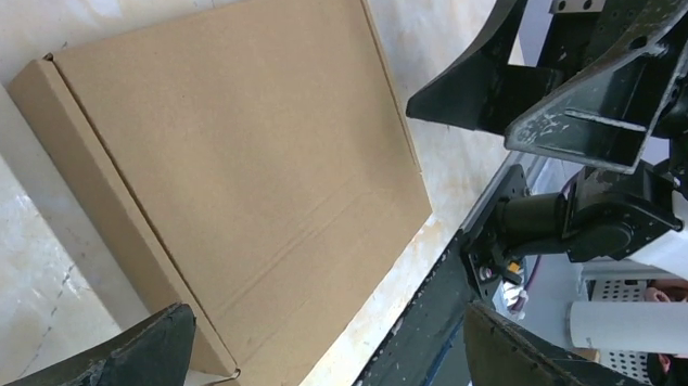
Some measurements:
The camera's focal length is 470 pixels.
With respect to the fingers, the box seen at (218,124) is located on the left.
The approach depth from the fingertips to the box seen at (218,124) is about three inches.
